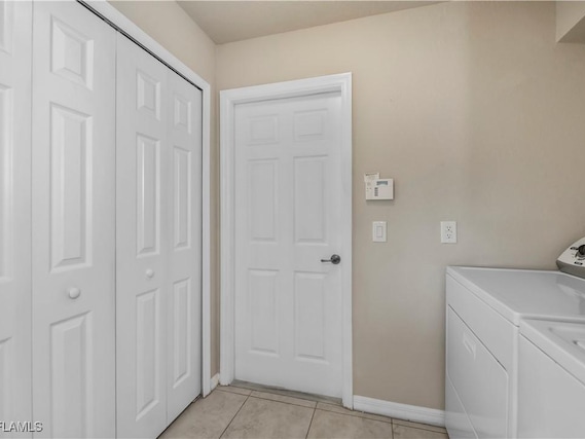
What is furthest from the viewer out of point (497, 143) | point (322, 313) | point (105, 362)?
point (322, 313)

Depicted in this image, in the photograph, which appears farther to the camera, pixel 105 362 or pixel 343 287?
pixel 343 287

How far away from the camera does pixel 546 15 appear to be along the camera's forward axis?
58.9 inches

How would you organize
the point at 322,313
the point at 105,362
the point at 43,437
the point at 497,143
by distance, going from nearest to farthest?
the point at 43,437 < the point at 105,362 < the point at 497,143 < the point at 322,313

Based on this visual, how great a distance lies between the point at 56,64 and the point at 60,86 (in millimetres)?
86

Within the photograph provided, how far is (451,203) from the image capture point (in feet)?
5.37

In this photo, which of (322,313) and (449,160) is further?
(322,313)

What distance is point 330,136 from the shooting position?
192cm

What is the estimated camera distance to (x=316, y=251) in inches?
77.3

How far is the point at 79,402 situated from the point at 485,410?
162 cm

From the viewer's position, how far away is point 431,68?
1668 millimetres

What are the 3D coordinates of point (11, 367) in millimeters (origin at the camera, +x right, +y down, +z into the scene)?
(-934, 494, 962)

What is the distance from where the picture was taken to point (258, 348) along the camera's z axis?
2.09 meters

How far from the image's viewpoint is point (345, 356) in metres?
1.82

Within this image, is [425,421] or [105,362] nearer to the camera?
[105,362]

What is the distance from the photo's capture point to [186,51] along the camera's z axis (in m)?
1.80

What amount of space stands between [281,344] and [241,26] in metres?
2.23

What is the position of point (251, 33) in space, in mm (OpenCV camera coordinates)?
(-283, -1299, 1966)

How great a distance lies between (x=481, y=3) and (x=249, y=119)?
5.19 feet

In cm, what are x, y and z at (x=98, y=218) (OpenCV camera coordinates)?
(-84, 0, 125)

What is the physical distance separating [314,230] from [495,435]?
133 cm

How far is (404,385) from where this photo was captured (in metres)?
1.73

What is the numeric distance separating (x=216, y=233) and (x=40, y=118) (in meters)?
1.21
